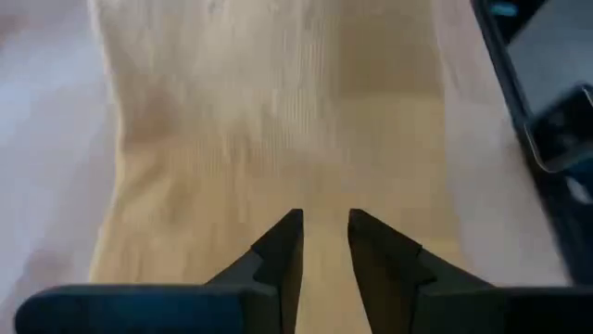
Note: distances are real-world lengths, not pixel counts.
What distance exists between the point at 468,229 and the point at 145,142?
0.687 feet

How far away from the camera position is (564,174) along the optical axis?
207mm

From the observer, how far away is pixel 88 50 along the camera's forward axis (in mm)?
213

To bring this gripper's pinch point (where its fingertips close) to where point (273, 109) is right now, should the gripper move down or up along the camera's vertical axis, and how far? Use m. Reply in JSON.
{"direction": "up", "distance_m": 0.061}

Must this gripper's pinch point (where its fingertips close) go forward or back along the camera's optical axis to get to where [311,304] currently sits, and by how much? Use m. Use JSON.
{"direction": "forward", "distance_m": 0.040}

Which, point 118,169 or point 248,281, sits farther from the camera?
point 118,169

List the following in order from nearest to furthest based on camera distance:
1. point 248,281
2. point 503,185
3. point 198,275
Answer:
point 248,281, point 198,275, point 503,185

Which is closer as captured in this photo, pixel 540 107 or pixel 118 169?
pixel 118 169

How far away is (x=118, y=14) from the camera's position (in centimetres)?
22.8

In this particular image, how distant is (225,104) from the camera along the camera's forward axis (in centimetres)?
20.5

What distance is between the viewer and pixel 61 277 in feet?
0.471

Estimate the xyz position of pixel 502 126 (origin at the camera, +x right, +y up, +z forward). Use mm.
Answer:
(160, 34, 233)

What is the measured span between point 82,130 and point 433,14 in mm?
314

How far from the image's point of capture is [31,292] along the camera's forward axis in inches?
5.48

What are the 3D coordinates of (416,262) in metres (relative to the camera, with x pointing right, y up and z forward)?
(0.026, -0.021, 0.067)

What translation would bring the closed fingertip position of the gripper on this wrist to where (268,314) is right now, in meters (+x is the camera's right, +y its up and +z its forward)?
(-0.015, -0.004, -0.062)

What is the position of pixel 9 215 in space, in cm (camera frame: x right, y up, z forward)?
(-15.0, -2.4, 15.4)

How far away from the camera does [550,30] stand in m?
0.307

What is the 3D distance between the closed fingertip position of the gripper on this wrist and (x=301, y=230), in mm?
23

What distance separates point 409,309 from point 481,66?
0.902 ft

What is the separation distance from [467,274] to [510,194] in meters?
0.179

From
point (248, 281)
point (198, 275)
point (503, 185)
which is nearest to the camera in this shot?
point (248, 281)

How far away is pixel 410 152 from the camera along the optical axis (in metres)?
0.206

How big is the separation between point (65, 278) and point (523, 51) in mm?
392

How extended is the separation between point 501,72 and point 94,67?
0.329 metres

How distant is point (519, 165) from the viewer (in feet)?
0.712
